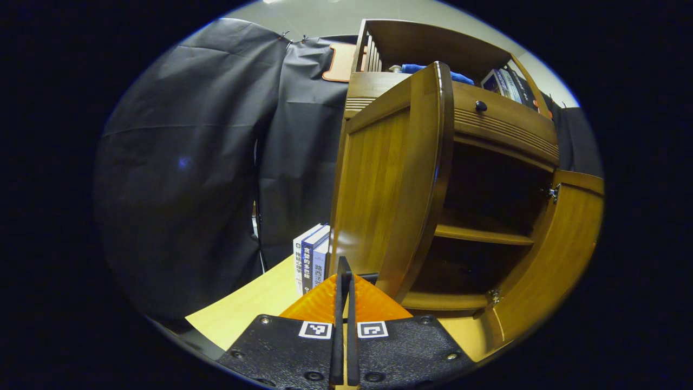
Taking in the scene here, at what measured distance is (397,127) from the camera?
0.16 m

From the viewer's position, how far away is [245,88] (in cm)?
42.0

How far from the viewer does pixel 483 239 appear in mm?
279

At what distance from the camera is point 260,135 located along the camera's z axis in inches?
21.80

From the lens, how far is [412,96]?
115 millimetres

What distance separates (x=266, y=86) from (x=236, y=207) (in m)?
0.55

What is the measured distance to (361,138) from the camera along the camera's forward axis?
10.43 inches

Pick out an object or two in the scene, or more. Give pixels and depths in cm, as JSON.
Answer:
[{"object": "light wooden table", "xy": [254, 303], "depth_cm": 39.1}]

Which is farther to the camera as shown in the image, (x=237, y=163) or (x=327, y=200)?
(x=327, y=200)

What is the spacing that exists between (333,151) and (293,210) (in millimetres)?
330

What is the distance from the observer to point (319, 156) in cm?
68.2

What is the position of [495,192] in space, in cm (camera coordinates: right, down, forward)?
(55.3, -1.6, 47.0)

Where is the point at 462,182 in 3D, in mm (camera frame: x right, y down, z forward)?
(424, -56, 535)

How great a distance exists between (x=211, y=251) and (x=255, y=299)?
0.29m

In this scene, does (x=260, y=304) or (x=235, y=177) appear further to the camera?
(x=235, y=177)

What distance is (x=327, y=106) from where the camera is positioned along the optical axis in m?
0.62

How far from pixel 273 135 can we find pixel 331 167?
0.923ft
